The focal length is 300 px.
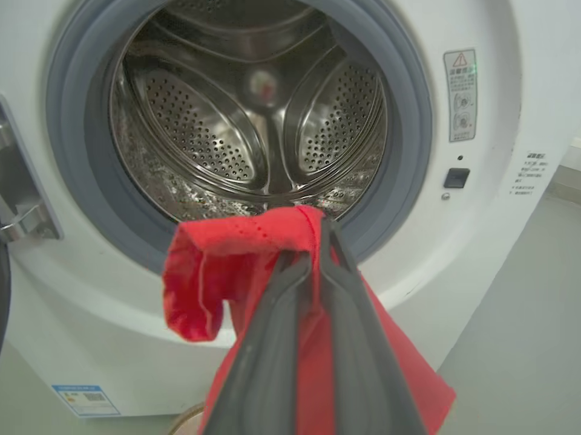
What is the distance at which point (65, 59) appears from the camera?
0.731 ft

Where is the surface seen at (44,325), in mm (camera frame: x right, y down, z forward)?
(-287, 127, 367)

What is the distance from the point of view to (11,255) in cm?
30.6

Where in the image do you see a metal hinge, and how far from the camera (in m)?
(2, 169), 0.265 m

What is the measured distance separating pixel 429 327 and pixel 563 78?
13.13 inches

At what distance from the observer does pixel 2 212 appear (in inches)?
10.83

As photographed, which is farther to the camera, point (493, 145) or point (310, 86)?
point (310, 86)

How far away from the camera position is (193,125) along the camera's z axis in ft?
2.095

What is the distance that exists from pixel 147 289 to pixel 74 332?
10.8 cm

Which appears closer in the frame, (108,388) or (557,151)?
(557,151)

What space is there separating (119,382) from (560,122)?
61.8 centimetres

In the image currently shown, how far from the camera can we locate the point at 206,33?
529mm

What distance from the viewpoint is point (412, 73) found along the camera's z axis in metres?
0.227

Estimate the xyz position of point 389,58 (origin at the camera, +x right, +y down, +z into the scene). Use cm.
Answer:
(7.6, -12.4, 21.9)

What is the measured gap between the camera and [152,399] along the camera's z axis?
478mm

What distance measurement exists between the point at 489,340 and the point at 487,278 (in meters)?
0.432

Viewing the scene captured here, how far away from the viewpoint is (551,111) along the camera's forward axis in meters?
0.227

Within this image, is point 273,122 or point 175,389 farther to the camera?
point 273,122
